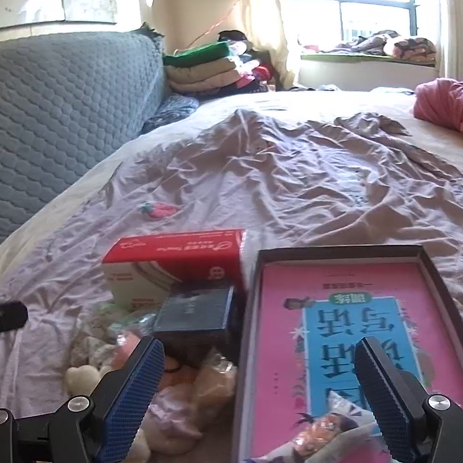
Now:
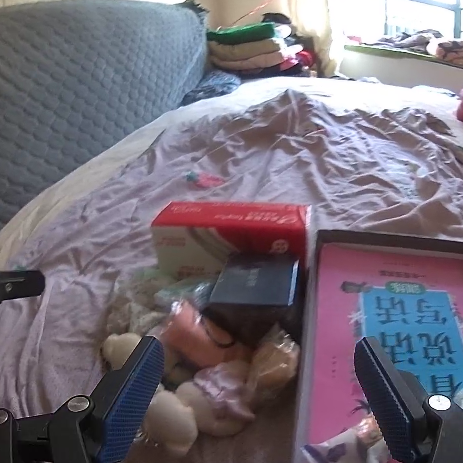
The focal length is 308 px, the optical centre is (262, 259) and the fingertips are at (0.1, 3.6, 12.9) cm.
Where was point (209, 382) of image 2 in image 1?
[156, 405]
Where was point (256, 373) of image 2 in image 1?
[196, 395]
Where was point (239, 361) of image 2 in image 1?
[185, 384]
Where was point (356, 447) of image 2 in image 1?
[293, 459]
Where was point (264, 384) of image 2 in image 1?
[204, 404]
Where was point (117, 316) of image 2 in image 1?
[78, 350]
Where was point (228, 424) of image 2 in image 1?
[178, 443]
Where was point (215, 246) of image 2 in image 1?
[159, 277]
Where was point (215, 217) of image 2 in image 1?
[157, 250]
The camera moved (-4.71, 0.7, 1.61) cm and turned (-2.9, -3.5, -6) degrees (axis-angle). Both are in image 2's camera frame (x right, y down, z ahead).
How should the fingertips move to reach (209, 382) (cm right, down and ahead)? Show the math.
Same point in image 1: (156, 405)
Lens distortion: too large to triangulate
Depth by eye ≈ 23.2 cm
Right of the camera ≈ -4.2 cm
Down from the camera ≈ 9.9 cm
From the fingertips = (right, down, depth) - fingertips = (-4.2, 9.9, 23.2) - (0.1, 3.6, 12.9) = (-4.3, 6.3, 10.3) cm
Is that point where the fingertips would close? no
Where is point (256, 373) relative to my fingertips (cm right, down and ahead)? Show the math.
Same point in image 1: (196, 395)
Lens distortion: too large to triangulate
Depth by eye ≈ 23.3 cm
Right of the camera ≈ -0.5 cm
Down from the camera ≈ 9.1 cm
From the fingertips = (right, down, depth) - fingertips = (-0.5, 9.1, 23.3) - (0.1, 3.6, 12.9) = (-0.6, 5.5, 10.4) cm
Is that point where the fingertips would close? no
